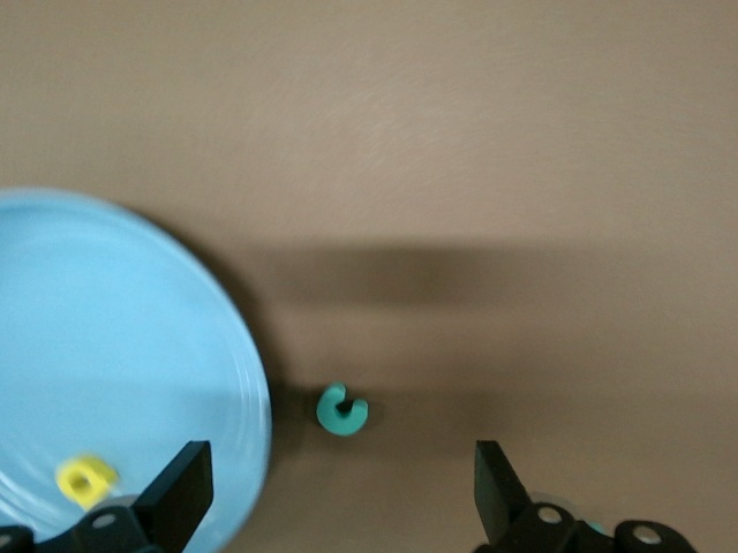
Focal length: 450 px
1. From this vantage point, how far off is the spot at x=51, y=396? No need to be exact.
The distance from the camera to the spot at x=51, y=396 is 23 centimetres.
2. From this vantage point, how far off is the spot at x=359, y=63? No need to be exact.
The distance from the camera to the spot at x=359, y=63 is 19 centimetres.
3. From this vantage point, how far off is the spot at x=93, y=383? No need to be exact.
The distance from the camera to the spot at x=93, y=383 is 23 centimetres.
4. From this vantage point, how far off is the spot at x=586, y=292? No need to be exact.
The distance from the camera to the spot at x=586, y=292 is 21 centimetres.
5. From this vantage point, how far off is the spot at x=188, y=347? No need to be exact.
The distance from the camera to the spot at x=188, y=347 is 22 centimetres.
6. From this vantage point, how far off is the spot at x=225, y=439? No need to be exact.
The distance from the camera to the spot at x=225, y=439 is 22 centimetres.
